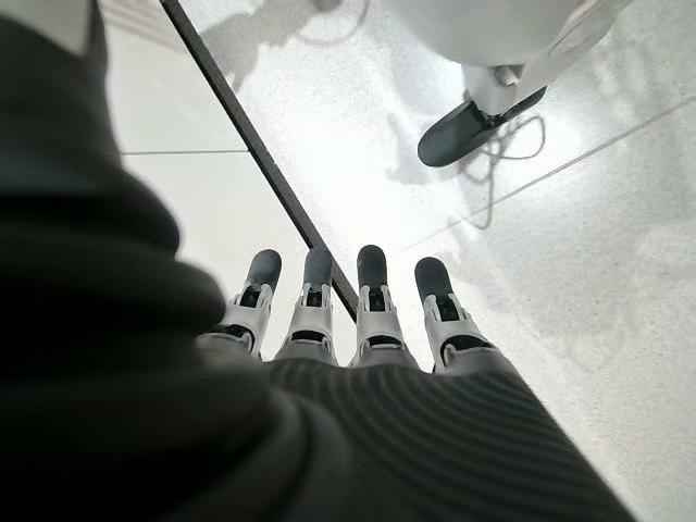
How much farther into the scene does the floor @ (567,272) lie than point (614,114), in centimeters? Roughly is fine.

6

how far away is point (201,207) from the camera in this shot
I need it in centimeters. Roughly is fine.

44

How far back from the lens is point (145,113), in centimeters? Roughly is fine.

44

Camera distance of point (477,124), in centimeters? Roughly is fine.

45

